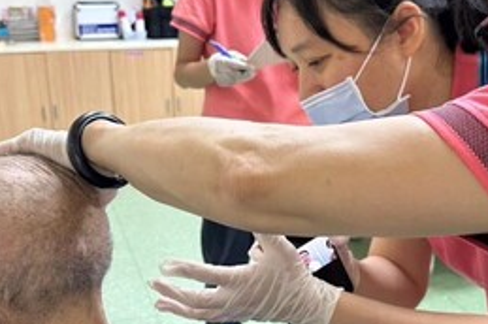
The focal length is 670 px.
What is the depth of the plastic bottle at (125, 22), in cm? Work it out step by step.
Endpoints: (122, 8), (128, 40)
Actual span: about 23.1 cm
Apparent span = sqrt((128 - 122)^2 + (40 - 8)^2) = 33 px
Distance from the camera = focal length * actual span / apparent span = 670 * 23.1 / 33 = 469.0 cm
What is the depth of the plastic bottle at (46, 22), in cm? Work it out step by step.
Endpoints: (45, 5), (47, 42)
Actual span: about 26.2 cm
Apparent span = sqrt((47 - 45)^2 + (42 - 5)^2) = 37 px
Distance from the camera = focal length * actual span / apparent span = 670 * 26.2 / 37 = 474.4 cm
